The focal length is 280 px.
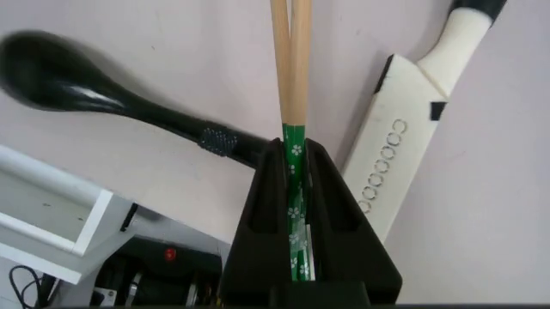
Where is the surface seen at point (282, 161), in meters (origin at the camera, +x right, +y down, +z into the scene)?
(0.005, 0.003, 0.111)

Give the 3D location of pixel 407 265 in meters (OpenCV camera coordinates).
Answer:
(0.095, 0.077, 0.192)

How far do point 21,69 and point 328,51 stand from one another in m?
0.16

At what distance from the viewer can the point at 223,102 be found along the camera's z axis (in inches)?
6.61

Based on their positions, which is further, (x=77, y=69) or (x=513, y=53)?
(x=513, y=53)

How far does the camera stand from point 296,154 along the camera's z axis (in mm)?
116

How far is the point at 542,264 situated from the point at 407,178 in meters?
0.14

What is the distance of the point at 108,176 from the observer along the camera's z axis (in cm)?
16.2

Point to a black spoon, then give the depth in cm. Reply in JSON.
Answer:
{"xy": [77, 77], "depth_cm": 13.5}

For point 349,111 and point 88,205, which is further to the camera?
point 88,205

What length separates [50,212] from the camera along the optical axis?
0.48m

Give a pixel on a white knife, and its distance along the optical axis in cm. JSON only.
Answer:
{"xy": [404, 147], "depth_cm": 17.4}

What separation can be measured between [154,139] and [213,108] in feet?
0.13

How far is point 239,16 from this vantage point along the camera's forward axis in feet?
0.55

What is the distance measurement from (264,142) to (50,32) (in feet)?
0.43

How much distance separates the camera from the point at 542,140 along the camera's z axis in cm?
20.3

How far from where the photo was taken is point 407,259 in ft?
0.63

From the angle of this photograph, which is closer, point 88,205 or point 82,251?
point 82,251

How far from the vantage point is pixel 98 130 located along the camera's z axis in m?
0.16
